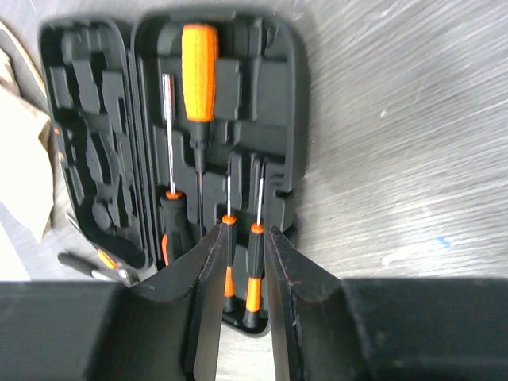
Would a sideways shift to the camera's right take the gripper away from or toward the small screwdriver near (x=177, y=242)?

away from

Trimming one side off the image so that the small screwdriver near (x=177, y=242) is cut out, which side goes, the right or left?

left

If you counted objects on each side of the photo's vertical midline, which side's count, left or right, would leave out the tool case near (x=105, y=65)?

right

